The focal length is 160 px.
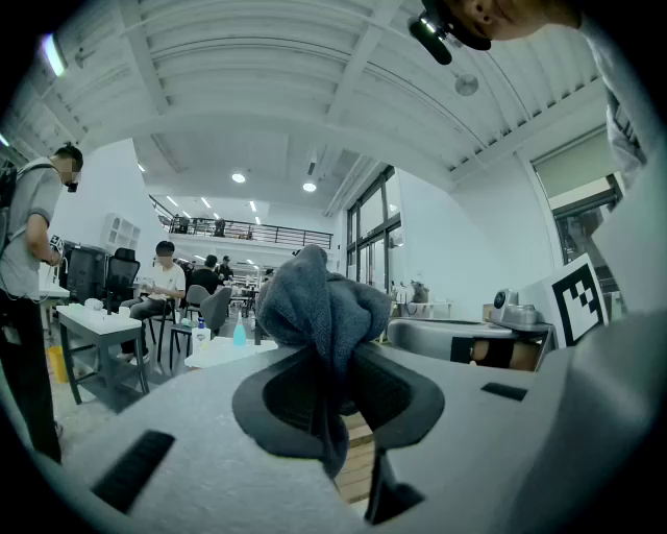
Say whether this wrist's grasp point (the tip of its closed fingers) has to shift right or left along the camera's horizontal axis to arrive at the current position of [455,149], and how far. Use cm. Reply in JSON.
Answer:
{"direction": "right", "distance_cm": 165.8}

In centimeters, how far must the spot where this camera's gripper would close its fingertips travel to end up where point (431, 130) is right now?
243.3

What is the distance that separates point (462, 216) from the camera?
75.47 inches

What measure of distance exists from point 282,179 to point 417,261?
5.06 m

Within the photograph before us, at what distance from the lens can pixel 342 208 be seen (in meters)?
6.24

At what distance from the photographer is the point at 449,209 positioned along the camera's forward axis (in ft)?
6.96

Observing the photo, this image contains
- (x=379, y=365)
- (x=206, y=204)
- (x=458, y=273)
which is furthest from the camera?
(x=206, y=204)

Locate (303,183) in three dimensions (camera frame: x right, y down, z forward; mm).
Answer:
(-1117, -3003, 5295)

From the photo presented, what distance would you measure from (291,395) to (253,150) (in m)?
5.52

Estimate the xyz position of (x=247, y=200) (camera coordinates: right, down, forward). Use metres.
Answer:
(-3.487, -2.596, 5.592)

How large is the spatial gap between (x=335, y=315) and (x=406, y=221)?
11.273ft

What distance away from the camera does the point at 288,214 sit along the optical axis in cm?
644.7

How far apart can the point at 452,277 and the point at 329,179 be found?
499.4 cm

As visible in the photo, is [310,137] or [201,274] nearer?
[310,137]

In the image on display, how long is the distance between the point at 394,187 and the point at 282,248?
4.74 metres

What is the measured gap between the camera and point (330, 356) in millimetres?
94

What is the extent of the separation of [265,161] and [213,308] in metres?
4.84

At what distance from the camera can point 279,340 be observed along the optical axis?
9.6 centimetres

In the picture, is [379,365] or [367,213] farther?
[367,213]

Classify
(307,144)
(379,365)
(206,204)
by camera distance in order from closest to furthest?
(379,365) → (307,144) → (206,204)

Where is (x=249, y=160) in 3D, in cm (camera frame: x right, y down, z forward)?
(-263.2, -327.2, 400.2)

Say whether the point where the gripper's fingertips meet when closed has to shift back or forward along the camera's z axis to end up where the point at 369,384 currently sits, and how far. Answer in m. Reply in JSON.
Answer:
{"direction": "back", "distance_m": 0.030}

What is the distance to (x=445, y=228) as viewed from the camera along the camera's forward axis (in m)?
2.20

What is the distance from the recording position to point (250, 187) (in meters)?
5.17

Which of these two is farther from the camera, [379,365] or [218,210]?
[218,210]

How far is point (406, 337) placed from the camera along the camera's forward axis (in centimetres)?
11.6

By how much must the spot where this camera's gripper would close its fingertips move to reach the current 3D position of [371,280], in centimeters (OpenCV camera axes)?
(111.0, 39.0, 455.2)
